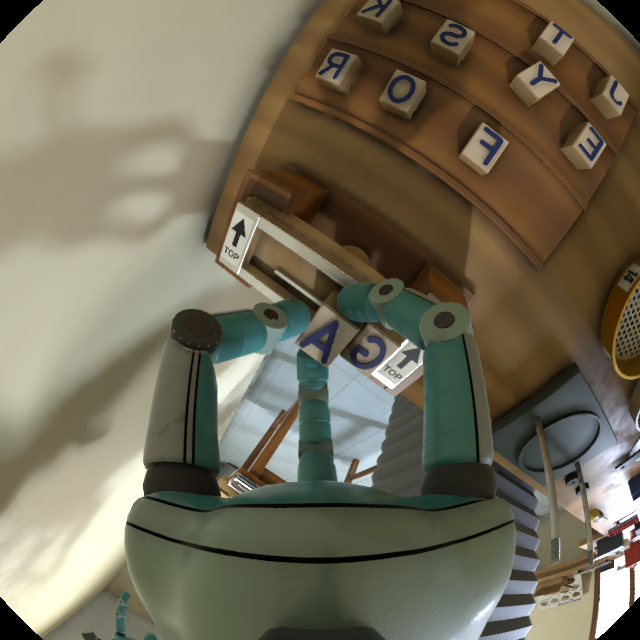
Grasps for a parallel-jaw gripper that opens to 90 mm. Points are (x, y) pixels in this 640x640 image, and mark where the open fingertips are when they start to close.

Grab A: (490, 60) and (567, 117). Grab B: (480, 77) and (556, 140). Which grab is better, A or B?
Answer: A

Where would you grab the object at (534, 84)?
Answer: [[510, 64], [550, 110]]

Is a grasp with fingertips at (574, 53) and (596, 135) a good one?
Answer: No

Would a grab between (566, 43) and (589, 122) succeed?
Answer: No

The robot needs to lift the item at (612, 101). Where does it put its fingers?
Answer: [[586, 78], [623, 118]]

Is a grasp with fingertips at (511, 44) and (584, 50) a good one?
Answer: Yes

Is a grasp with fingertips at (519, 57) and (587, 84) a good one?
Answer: No

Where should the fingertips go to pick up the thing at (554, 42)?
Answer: [[526, 28], [572, 65]]

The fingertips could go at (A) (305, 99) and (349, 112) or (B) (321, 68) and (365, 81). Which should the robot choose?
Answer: B

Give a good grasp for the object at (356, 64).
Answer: [[309, 79], [377, 61]]

